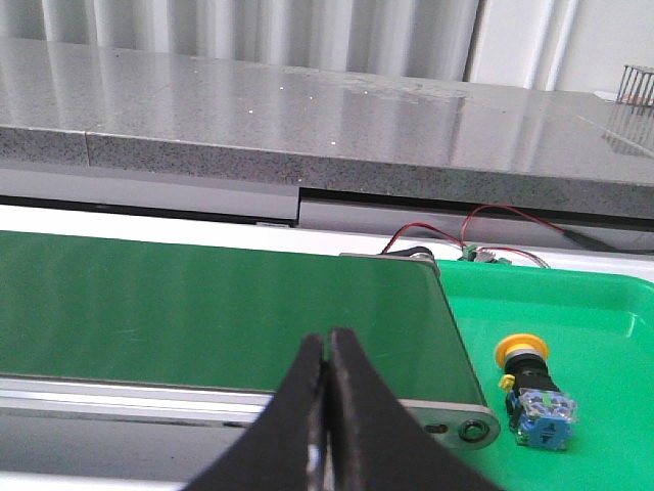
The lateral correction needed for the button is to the right.
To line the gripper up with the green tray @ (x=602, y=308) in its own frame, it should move 251 mm right and 158 mm down.
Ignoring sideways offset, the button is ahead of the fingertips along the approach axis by 172 mm.
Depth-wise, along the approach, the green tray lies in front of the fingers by 318 mm.
